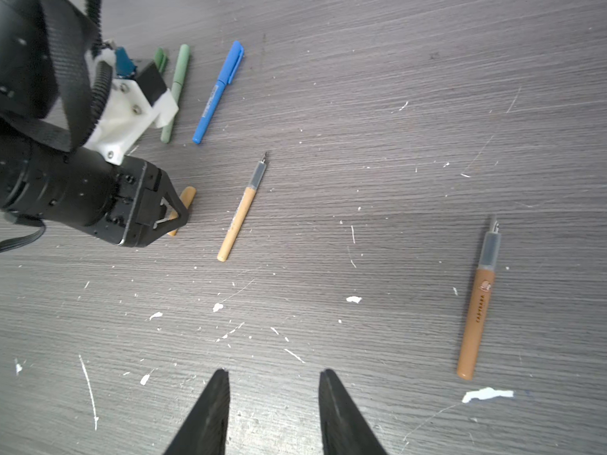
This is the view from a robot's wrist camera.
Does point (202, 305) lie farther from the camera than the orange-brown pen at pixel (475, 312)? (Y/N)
Y
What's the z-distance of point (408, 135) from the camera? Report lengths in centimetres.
27.6 centimetres, roughly.
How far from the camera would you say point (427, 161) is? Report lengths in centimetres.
Roughly 26.6 centimetres.
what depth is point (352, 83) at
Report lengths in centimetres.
30.4 centimetres.
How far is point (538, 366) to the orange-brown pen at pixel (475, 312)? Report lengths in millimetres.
About 52 millimetres, straight-line.
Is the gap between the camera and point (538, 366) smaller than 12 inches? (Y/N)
Y
